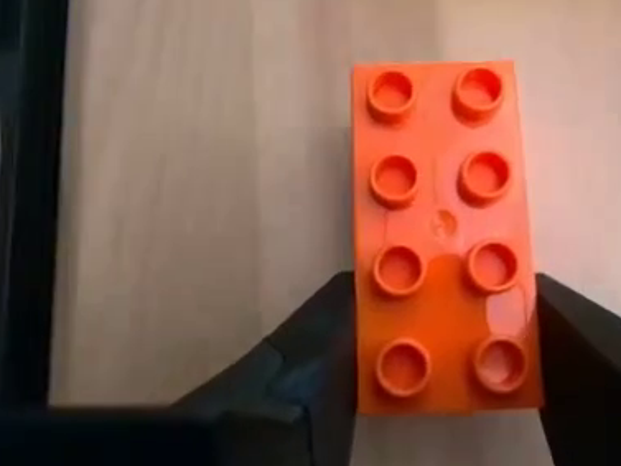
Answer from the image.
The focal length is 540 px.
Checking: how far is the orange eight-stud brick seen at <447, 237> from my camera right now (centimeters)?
9.1 cm
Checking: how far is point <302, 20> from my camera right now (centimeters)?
13.5 cm
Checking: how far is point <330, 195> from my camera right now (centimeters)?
12.7 cm
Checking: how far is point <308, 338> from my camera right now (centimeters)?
7.6 cm
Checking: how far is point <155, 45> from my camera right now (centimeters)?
14.2 cm
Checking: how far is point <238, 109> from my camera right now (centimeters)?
13.5 cm
